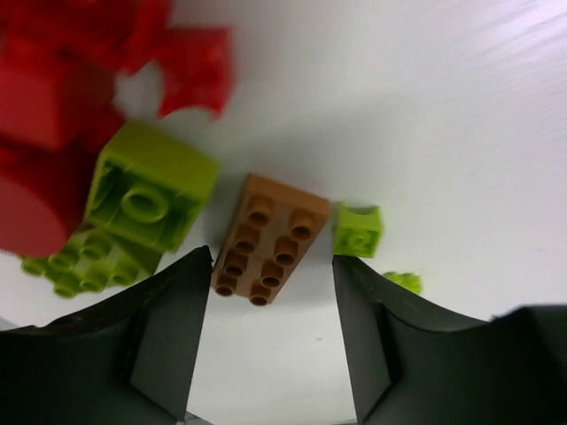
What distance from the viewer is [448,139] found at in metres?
0.108

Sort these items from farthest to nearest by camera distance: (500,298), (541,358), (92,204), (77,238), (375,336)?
(500,298)
(77,238)
(92,204)
(375,336)
(541,358)

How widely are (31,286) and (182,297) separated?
0.133 meters

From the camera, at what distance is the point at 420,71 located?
0.312ft

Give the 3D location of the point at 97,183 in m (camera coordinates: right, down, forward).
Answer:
(-0.056, -0.009, 0.102)

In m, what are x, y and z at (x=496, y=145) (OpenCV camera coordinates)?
(0.066, -0.021, 0.108)

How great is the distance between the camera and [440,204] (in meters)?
0.126

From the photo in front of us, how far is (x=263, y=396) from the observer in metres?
0.268

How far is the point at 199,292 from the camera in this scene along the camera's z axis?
0.428 feet

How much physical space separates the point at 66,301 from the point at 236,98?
0.165 m

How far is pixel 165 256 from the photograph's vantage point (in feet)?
0.523

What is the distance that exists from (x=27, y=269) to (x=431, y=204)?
0.159 metres

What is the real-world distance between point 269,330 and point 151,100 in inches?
5.55

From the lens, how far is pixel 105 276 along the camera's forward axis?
142 millimetres

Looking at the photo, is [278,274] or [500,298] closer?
[278,274]

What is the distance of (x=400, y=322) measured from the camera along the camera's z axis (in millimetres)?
69

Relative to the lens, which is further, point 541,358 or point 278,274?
point 278,274

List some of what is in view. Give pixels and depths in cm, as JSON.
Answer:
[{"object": "tabletop", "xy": [442, 106], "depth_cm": 10.1}, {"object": "brown brick", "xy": [270, 251], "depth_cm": 13.5}]
